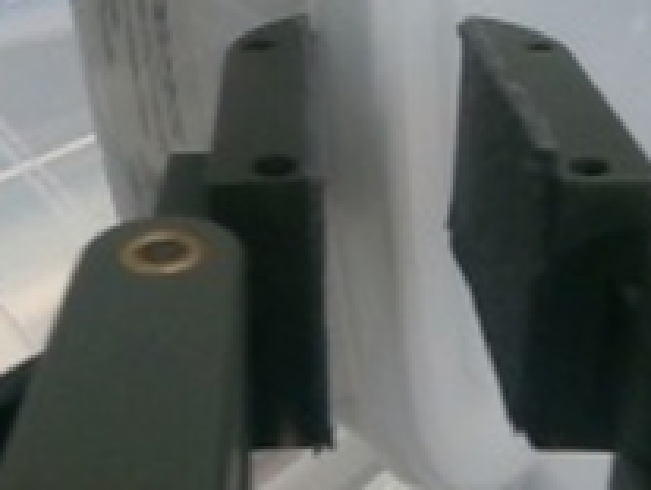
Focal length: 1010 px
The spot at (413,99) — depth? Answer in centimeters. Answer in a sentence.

The camera sees the spot at (413,99) at a depth of 12.1 cm.

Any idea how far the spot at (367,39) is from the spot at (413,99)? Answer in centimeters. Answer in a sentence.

The distance of the spot at (367,39) from the spot at (413,99) is about 1.0 cm.

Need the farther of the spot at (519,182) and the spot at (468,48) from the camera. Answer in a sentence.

Depth comparison of the spot at (519,182) and the spot at (468,48): the farther is the spot at (468,48).

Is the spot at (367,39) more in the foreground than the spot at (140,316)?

no

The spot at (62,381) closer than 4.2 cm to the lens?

no

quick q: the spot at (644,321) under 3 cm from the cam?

no

